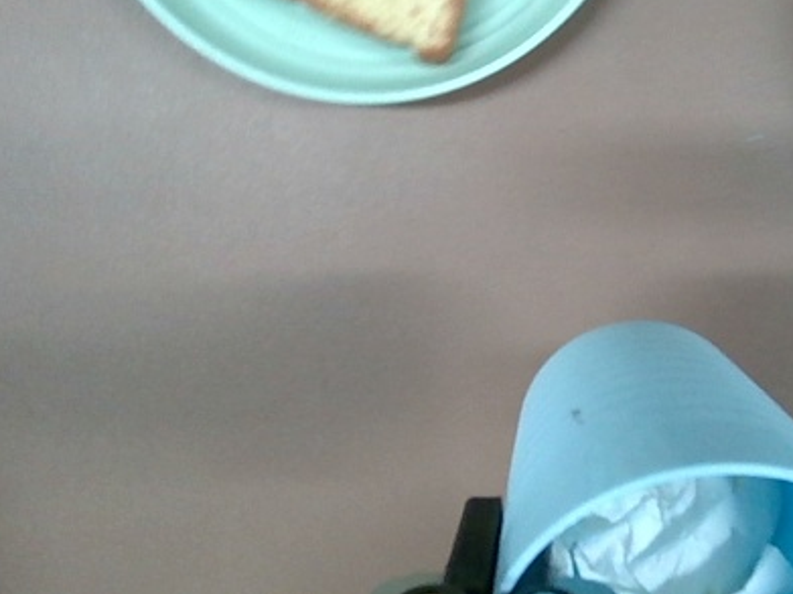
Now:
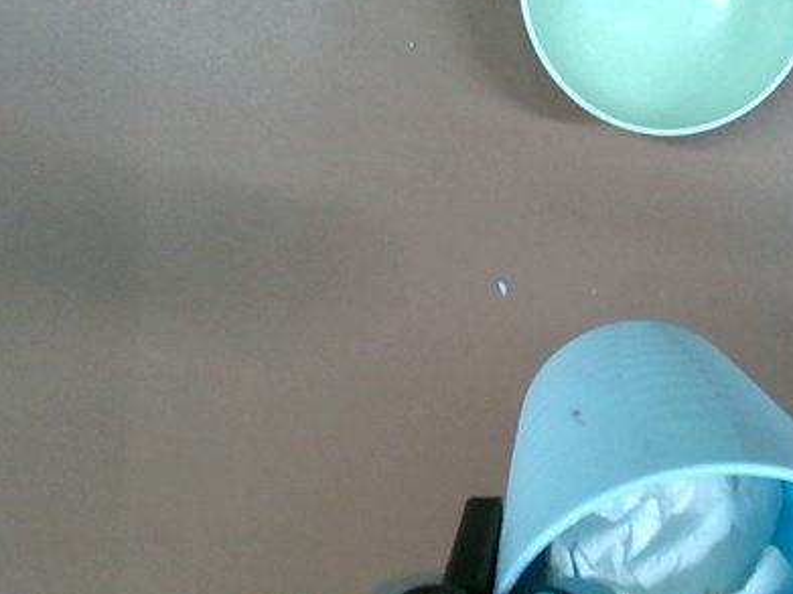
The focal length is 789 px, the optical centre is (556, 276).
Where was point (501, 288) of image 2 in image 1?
out of view
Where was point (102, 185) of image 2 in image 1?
[398, 383]
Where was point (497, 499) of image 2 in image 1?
on the gripper
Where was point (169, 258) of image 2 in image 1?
[488, 455]
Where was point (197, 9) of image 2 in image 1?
[485, 149]
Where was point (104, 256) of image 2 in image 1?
[411, 466]
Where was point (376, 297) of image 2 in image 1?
hidden
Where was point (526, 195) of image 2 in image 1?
out of view
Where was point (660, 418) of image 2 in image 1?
moved
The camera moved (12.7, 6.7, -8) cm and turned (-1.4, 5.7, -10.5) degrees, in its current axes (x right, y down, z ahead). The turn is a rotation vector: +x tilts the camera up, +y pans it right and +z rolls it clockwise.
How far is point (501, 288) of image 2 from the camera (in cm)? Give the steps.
Same point in image 1: out of view, so can't triangulate
Estimated depth ≈ 42.3 cm
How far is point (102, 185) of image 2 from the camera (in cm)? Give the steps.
Same point in image 1: (398, 383)
Lens distortion: small
Without the rotation = (398, 383) rotated by (1.4, -5.7, 10.5) degrees = (300, 328)
Shift in x = 300 - 102 = 198 px
Pixels from centre = 300 - 556 = -256 px
Depth = (focal length × move right - pixels from centre × move ahead) / shift = (789 × 12.7 - (-256) × (-8)) / 198 = (10020.3 - 2048) / 198 = 7972.3 / 198 = 40.3 cm
